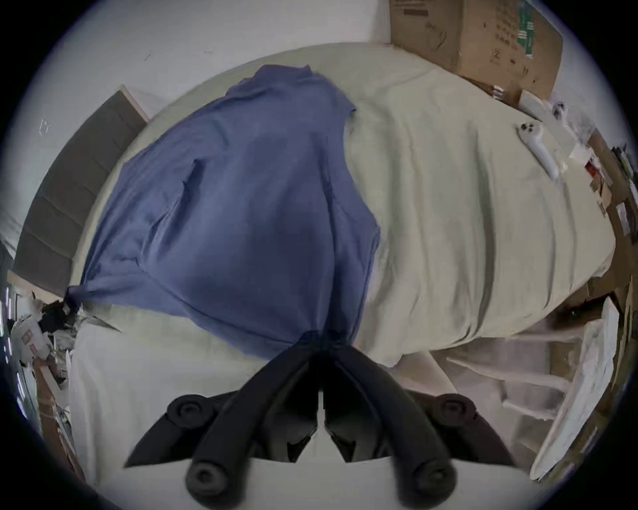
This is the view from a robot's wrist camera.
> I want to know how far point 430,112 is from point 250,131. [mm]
214
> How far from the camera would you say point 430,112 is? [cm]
15.3
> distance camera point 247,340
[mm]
149
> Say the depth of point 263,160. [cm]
17.5
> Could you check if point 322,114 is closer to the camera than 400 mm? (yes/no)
yes
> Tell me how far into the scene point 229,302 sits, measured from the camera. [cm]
15.7
